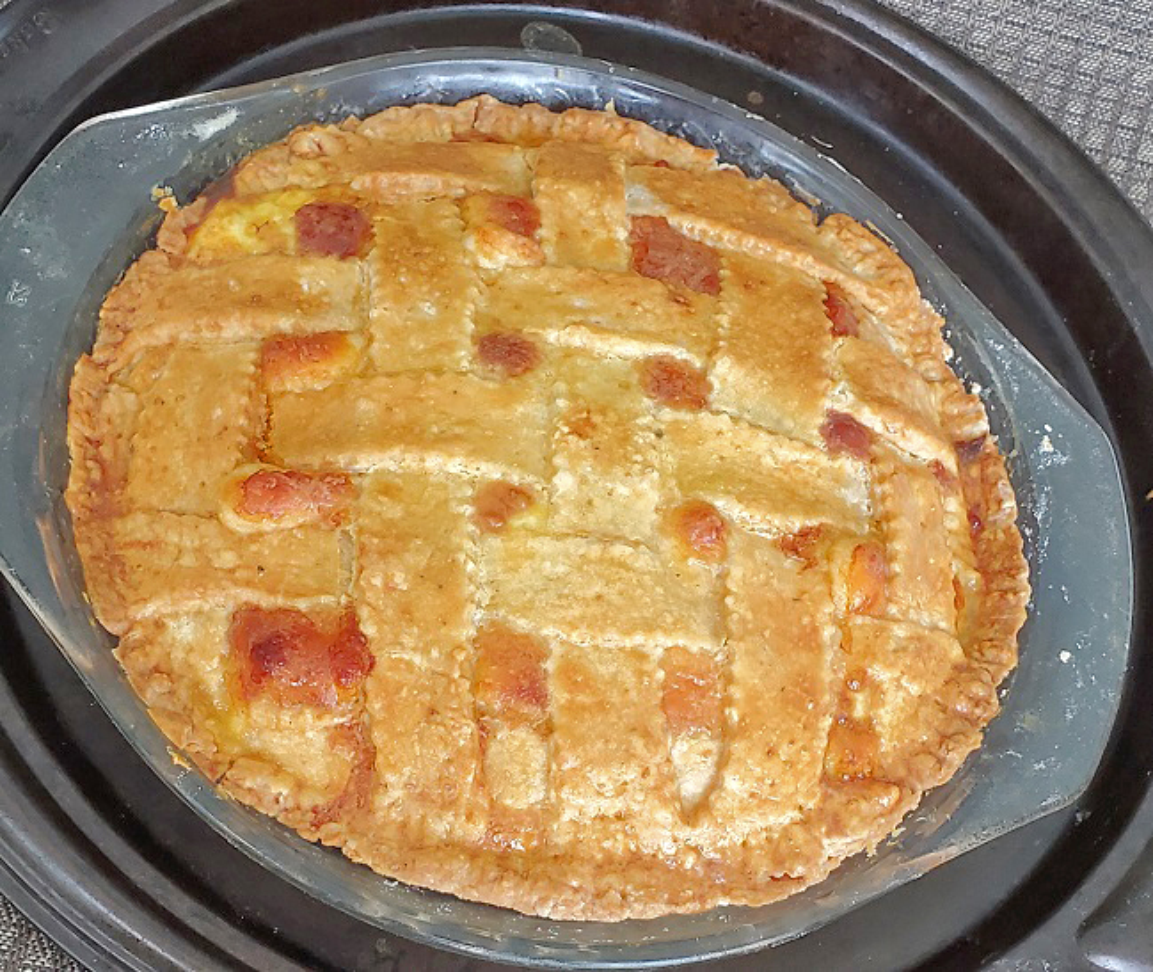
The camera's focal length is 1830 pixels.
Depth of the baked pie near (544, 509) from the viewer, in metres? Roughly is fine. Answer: It's about 0.46 metres away.
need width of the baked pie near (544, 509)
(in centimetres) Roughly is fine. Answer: About 24 centimetres across.
